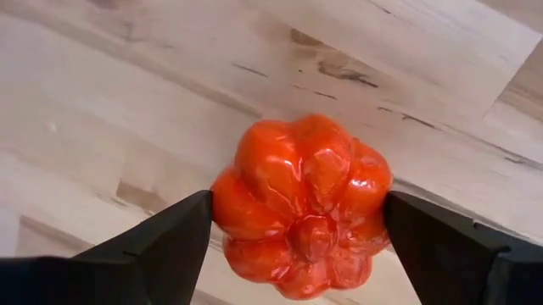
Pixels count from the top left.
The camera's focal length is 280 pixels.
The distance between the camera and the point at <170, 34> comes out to 0.138 meters.
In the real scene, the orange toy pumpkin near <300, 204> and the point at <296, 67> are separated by 0.074 meters, point to point.
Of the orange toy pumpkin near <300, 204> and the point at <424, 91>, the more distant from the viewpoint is the point at <424, 91>.
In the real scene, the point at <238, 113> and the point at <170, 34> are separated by 0.052 meters, point to point.
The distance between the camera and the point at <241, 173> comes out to 0.102 meters.
